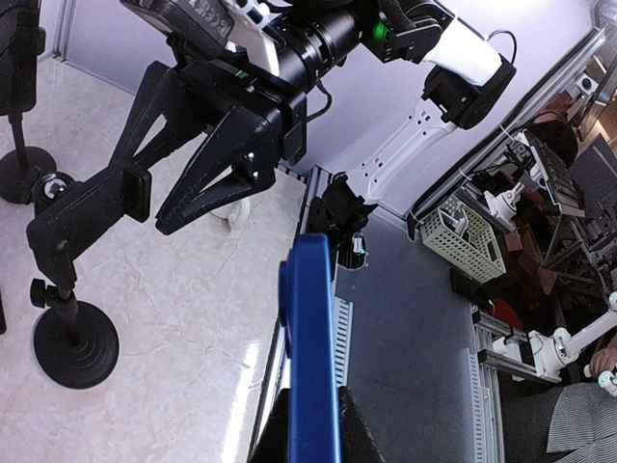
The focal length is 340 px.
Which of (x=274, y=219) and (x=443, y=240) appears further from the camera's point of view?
(x=443, y=240)

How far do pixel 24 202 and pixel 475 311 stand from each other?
1000mm

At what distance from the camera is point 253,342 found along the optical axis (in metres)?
0.47

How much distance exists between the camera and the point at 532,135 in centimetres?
60.4

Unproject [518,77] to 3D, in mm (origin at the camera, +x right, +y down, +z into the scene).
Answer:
(439, -325, 573)

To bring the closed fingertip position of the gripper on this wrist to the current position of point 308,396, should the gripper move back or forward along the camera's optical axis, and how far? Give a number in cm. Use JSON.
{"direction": "back", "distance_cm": 3.3}

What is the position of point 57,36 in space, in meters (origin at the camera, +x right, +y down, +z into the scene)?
(-0.614, -0.477, 0.571)

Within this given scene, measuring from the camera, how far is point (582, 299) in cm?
263.4

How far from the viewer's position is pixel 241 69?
17.5 centimetres

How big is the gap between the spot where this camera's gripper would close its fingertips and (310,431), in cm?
3.9

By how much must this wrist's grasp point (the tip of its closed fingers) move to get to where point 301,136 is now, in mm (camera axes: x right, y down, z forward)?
(-6, -108, 103)

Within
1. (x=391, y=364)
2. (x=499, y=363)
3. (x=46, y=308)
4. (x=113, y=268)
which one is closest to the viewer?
(x=46, y=308)

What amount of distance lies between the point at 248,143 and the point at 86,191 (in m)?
0.09

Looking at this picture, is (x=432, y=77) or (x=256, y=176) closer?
(x=256, y=176)

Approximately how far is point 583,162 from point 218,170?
14.908 feet

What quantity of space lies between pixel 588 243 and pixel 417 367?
336.9 centimetres

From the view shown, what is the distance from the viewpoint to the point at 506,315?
55.39 inches

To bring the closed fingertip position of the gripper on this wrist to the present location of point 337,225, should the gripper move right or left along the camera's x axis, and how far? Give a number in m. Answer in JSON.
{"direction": "right", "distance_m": 0.049}

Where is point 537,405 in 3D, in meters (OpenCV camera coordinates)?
(0.680, 0.517, 0.766)

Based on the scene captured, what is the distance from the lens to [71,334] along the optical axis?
0.985 ft

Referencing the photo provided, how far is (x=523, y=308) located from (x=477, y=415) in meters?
2.54

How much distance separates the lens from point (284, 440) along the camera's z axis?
6.5cm

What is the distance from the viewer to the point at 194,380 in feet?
1.30

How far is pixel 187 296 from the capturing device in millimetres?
462

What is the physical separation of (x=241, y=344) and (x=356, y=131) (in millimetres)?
520

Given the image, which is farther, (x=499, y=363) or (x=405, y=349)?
(x=499, y=363)

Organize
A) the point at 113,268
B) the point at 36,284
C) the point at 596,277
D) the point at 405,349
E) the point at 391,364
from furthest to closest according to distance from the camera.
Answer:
the point at 596,277 → the point at 405,349 → the point at 391,364 → the point at 113,268 → the point at 36,284
